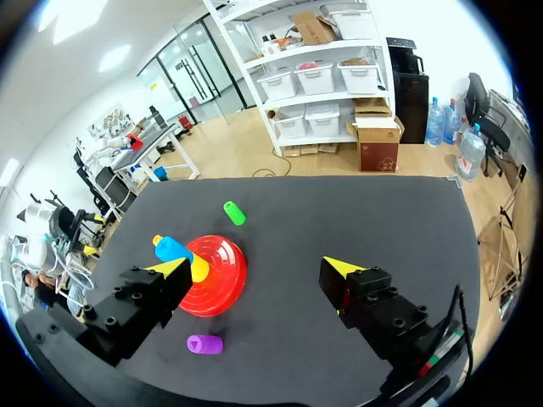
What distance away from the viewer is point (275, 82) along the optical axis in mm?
1289

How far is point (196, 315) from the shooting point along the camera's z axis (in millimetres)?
259

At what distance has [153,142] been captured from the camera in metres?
1.644

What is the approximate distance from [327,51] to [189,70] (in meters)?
3.792

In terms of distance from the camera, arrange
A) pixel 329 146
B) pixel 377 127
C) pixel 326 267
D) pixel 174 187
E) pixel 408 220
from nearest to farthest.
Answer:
pixel 326 267 → pixel 408 220 → pixel 174 187 → pixel 377 127 → pixel 329 146

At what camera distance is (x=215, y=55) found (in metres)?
3.181

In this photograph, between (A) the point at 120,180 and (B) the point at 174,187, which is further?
(A) the point at 120,180

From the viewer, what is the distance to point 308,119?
57.80 inches

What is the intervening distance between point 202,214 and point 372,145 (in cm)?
124.9

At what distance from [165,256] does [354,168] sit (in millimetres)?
1515

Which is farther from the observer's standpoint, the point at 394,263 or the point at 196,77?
the point at 196,77

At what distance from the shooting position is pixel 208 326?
24.8 centimetres

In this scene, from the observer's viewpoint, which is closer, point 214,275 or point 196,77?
point 214,275

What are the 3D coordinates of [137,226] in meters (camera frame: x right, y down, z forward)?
(-0.465, 0.107, 0.553)

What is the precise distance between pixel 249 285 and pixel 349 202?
0.794 feet

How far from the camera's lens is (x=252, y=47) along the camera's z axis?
4.813 feet

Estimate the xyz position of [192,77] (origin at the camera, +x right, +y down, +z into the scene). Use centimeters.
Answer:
(-178.2, -309.8, 358.5)

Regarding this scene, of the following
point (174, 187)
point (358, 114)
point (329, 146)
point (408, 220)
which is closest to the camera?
point (408, 220)

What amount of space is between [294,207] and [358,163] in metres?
1.332

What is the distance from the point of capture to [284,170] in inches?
66.07

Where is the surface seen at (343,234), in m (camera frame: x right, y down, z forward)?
(0.140, 0.062, 0.283)

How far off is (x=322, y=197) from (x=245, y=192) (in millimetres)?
191

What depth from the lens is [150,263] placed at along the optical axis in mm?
403
